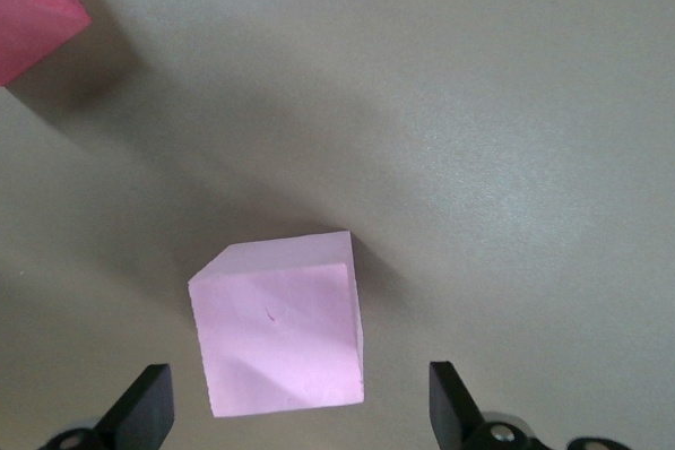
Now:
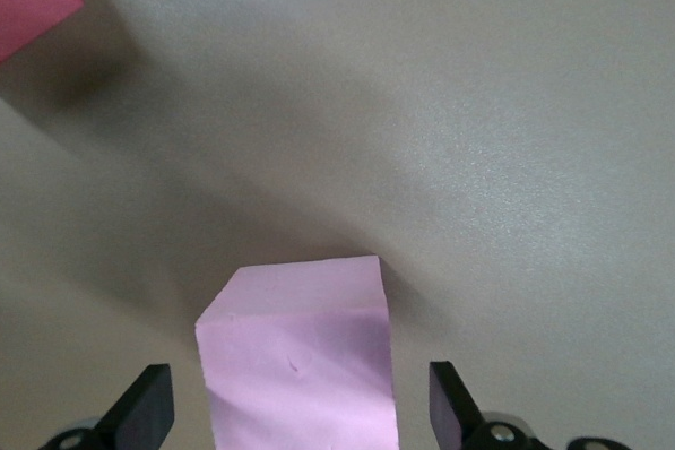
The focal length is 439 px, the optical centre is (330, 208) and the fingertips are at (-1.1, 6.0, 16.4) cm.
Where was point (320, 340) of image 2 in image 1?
[291, 294]
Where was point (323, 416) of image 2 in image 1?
[297, 359]
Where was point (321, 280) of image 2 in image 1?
[297, 250]
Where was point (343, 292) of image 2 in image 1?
[313, 257]
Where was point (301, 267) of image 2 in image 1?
[283, 242]
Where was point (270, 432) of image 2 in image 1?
[253, 373]
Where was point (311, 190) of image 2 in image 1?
[291, 175]
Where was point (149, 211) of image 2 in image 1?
[151, 198]
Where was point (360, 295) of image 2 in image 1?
[327, 258]
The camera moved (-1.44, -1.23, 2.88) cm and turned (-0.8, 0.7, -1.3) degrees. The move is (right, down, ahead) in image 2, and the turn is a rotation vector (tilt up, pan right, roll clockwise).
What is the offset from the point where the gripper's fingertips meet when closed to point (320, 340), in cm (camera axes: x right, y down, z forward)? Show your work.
Same point in image 1: (291, 294)
Lens distortion: small
Corrected for the turn = (291, 294) rotated by (0.8, -0.7, 1.3) degrees = (284, 287)
Shift in y = 287 - 340 = -53 px
Pixels from centre = 287 - 208 = 79 px
Depth = (focal length · move down - pixels from centre · move ahead) / shift = (439 · (-1.23) - 79 · 2.88) / (-53) = (-539.97 - 227.52) / (-53) = -767.49 / (-53) = 14.5 cm
Right of the camera = (x - centre x) · depth / focal length = (320 - 330) · 14.5 / 439 = -0.3 cm
Down from the camera = (y - centre y) · depth / focal length = (340 - 208) · 14.5 / 439 = 4.4 cm
From the fingertips = (right, down, depth) - fingertips = (-0.3, 4.4, 14.5) - (-1.1, 6.0, 16.4) = (0.8, -1.6, -1.9) cm
Would the fingertips close on that exact spot? maybe
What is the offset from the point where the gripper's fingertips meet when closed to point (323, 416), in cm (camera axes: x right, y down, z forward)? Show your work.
Same point in image 1: (297, 359)
Lens distortion: small
Corrected for the turn = (297, 359) rotated by (0.8, -0.7, 1.3) degrees = (288, 351)
Shift in y = 351 - 416 = -65 px
Pixels from centre = 351 - 208 = 143 px
Depth = (focal length · move down - pixels from centre · move ahead) / shift = (439 · (-1.23) - 143 · 2.88) / (-65) = (-539.97 - 411.84) / (-65) = -951.81 / (-65) = 14.6 cm
Right of the camera = (x - centre x) · depth / focal length = (323 - 330) · 14.6 / 439 = -0.2 cm
Down from the camera = (y - centre y) · depth / focal length = (416 - 208) · 14.6 / 439 = 6.9 cm
From the fingertips = (right, down, depth) - fingertips = (-0.2, 6.9, 14.6) - (-1.1, 6.0, 16.4) = (0.9, 0.9, -1.8) cm
Would the fingertips close on that exact spot? yes
